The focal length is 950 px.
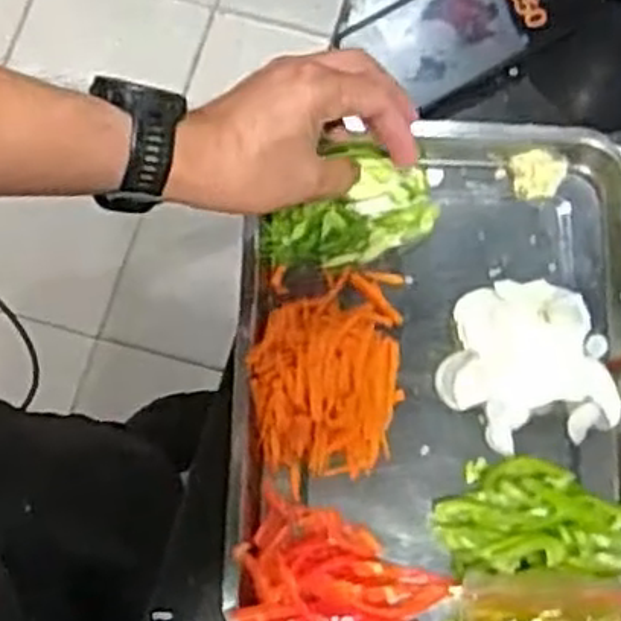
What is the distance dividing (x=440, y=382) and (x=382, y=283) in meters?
0.075

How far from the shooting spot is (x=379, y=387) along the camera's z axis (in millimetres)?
570

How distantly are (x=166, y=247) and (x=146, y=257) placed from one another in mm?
35

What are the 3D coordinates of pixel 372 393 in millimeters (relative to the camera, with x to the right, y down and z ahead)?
(37, 50, 568)

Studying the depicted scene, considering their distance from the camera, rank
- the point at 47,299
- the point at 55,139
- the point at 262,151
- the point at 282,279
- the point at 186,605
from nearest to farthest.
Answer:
the point at 55,139
the point at 262,151
the point at 186,605
the point at 282,279
the point at 47,299

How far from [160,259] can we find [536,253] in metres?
0.940

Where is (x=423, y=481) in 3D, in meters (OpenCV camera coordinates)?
(0.070, 0.106, 0.582)

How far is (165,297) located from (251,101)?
989 millimetres

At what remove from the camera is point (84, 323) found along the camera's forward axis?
1444 millimetres

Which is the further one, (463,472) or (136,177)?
(463,472)

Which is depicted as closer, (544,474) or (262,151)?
(262,151)

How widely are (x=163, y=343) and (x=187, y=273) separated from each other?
119 millimetres

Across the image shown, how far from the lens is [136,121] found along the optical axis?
0.472m

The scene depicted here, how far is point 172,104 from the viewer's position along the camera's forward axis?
0.480 metres

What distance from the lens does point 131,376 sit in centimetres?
140.6

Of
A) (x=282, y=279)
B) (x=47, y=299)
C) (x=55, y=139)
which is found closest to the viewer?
(x=55, y=139)

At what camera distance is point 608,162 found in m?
0.634

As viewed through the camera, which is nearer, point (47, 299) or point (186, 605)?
point (186, 605)

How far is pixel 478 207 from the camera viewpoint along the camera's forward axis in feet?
2.099

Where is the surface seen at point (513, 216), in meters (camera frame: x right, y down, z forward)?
(0.135, -0.062, 0.637)

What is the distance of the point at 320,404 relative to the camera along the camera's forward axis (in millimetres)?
563

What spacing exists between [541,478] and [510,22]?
31.9 centimetres

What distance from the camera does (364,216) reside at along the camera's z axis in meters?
0.616
